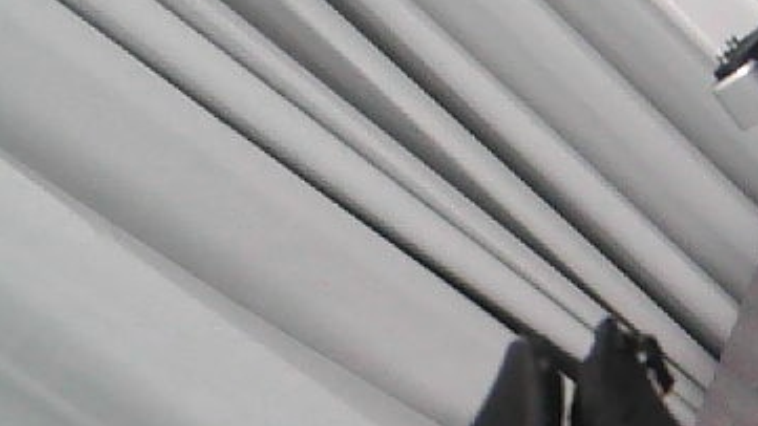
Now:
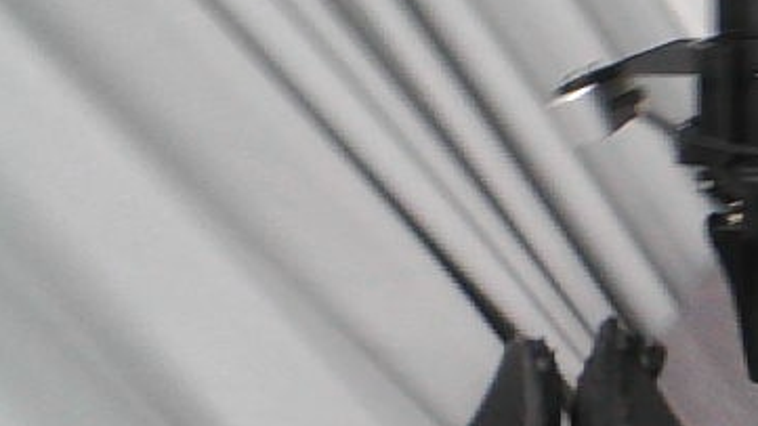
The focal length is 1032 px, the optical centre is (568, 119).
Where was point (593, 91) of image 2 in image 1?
moved
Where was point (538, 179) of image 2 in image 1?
[579, 217]
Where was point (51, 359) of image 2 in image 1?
out of view
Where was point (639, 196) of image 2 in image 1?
[681, 209]
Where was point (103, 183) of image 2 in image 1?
[164, 323]
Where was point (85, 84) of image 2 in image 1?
[126, 234]
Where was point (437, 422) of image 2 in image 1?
out of view
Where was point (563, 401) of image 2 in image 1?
on the gripper
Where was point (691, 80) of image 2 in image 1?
moved
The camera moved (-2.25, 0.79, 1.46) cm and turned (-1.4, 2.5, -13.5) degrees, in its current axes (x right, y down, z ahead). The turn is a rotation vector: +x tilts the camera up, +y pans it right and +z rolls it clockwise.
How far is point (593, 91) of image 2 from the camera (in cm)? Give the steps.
Same point in image 1: it moved, so can't triangulate
Estimated depth ~ 43.5 cm
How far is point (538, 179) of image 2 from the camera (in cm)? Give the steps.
Same point in image 1: (579, 217)
Lens distortion: small
Without the rotation = (579, 217) rotated by (1.4, -2.5, 13.5) degrees = (514, 187)
Disparity in x = 514 - 538 = -24 px
Pixels from centre = 514 - 568 = -54 px
Depth = (focal length * move right - pixels from centre * move ahead) / disparity = (1032 * (-2.25) - (-54) * 1.46) / (-24) = (-2322 - (-78.84)) / (-24) = -2243.16 / (-24) = 93.5 cm
